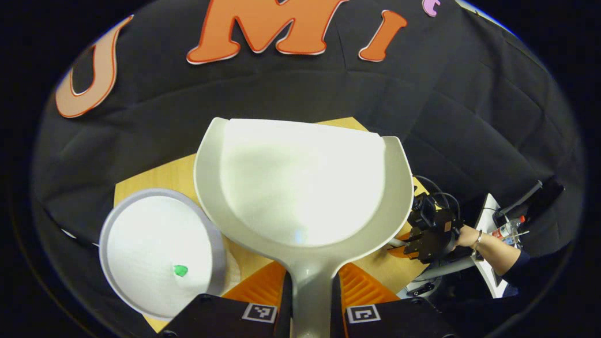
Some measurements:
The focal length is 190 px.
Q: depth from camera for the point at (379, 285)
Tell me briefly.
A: The point at (379, 285) sits 8.0 centimetres from the camera.
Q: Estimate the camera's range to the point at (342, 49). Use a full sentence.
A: The image puts the point at (342, 49) at a depth of 44.3 centimetres.
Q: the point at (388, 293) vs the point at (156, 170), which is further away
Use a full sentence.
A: Between the point at (388, 293) and the point at (156, 170), the more distant from the lens is the point at (156, 170).
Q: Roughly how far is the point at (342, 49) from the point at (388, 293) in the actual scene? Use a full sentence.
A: The vector from the point at (342, 49) to the point at (388, 293) has a length of 62.4 centimetres.
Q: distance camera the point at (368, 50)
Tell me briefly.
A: The depth of the point at (368, 50) is 44.5 centimetres.
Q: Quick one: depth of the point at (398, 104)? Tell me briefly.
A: The point at (398, 104) is at a depth of 74.2 centimetres.
